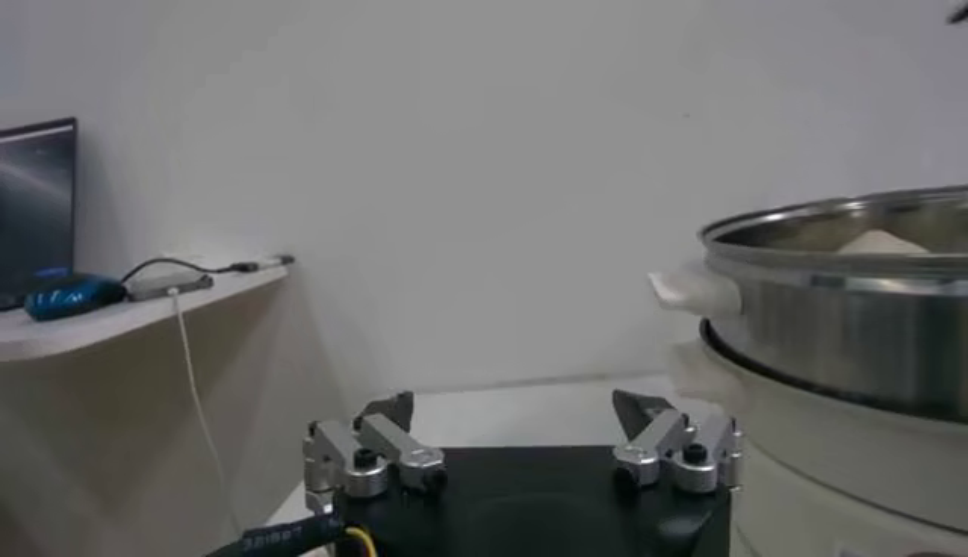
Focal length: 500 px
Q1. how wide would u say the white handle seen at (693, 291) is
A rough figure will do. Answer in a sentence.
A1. The breadth of the white handle seen at (693, 291) is about 0.05 m.

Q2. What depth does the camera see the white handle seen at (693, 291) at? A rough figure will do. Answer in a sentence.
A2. The camera is separated from the white handle seen at (693, 291) by 0.31 m.

